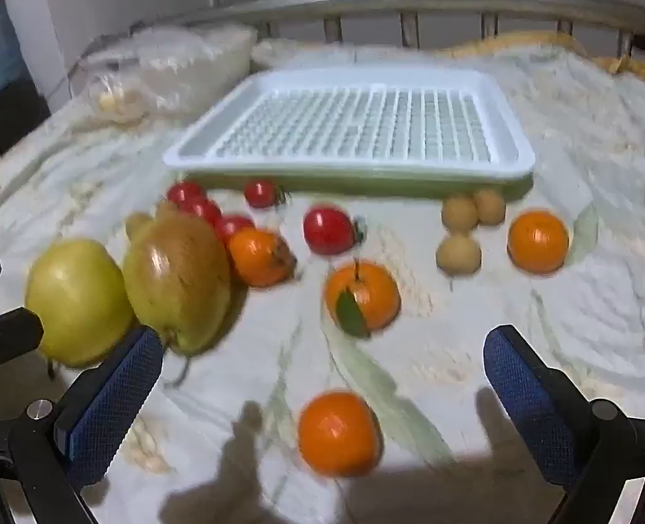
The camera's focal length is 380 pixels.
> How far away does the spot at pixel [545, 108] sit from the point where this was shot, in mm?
About 363 millimeters.
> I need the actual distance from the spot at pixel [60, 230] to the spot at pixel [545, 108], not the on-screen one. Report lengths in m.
About 0.54 meters.
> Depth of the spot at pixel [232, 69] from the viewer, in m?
About 0.44 meters.
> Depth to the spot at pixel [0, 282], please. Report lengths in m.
About 0.26 meters.
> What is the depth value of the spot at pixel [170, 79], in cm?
About 39 centimeters.
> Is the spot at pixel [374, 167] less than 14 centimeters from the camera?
No.
